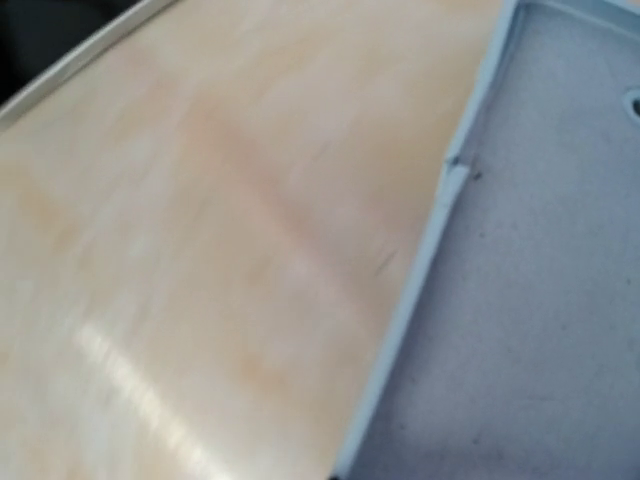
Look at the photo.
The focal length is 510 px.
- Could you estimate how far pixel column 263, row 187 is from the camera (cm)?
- 14.5 centimetres.
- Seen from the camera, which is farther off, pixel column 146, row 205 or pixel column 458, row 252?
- Pixel column 146, row 205.
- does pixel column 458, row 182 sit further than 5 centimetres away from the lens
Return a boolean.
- True
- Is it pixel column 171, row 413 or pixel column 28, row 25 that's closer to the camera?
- Pixel column 171, row 413.
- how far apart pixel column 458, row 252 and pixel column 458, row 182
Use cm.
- 1.6 centimetres.
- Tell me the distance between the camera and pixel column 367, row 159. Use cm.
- 13.9 centimetres.
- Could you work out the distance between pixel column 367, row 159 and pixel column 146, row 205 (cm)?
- 6.9 centimetres.
